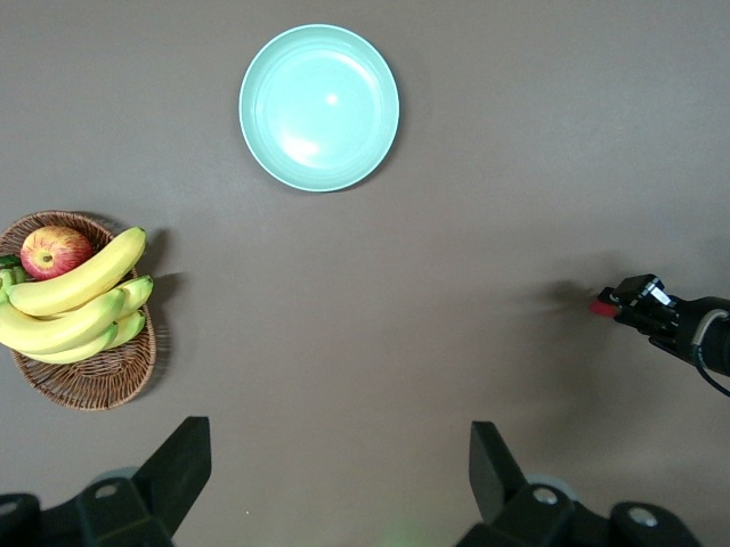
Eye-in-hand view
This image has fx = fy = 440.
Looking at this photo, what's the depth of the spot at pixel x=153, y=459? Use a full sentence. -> The depth at the spot at pixel x=153, y=459 is 119 mm.
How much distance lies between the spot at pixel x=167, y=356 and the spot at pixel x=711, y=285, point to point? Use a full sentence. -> In the real scene, the spot at pixel x=167, y=356 and the spot at pixel x=711, y=285 are separated by 760 mm, point to point.
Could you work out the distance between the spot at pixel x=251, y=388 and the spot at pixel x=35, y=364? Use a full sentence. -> The Euclidean distance from the spot at pixel x=251, y=388 to the spot at pixel x=35, y=364 measures 301 mm.
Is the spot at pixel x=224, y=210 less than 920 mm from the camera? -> yes
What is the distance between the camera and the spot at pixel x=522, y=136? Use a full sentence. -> From where the picture was taken, the spot at pixel x=522, y=136 is about 564 mm away.
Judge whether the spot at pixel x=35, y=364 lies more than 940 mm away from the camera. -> no
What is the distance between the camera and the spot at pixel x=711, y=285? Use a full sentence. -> In camera coordinates, the spot at pixel x=711, y=285 has a depth of 592 mm.
